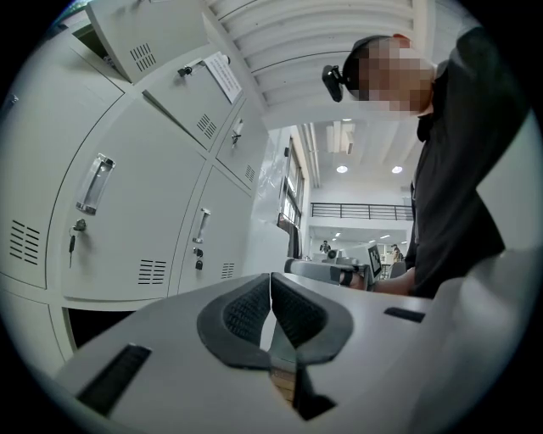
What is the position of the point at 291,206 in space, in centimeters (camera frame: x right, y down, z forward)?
(69.0, -23.4, 418.8)

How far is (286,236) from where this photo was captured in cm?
99.9

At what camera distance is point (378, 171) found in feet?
15.24

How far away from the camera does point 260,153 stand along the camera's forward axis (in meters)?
0.68

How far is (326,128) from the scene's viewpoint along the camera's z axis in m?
3.69

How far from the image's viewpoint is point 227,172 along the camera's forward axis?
46.5 centimetres

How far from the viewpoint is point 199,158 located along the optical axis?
0.34 meters

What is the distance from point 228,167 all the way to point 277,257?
653 millimetres

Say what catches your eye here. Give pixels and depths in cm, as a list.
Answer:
- railed balcony (361, 211): 513.4 cm

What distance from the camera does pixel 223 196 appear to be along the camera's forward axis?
0.45 metres

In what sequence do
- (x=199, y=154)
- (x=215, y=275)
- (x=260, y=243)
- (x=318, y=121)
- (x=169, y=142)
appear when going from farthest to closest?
(x=318, y=121) > (x=260, y=243) > (x=215, y=275) > (x=199, y=154) > (x=169, y=142)

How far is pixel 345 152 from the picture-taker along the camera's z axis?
4.38 metres

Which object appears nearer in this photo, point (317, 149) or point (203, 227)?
point (203, 227)

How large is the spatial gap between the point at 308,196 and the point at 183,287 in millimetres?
5411

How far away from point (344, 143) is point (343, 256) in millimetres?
5396

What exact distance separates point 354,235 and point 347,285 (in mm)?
6413

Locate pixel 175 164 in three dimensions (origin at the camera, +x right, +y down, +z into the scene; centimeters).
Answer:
(-24.8, -12.6, 27.6)

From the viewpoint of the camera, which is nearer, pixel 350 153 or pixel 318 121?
pixel 318 121
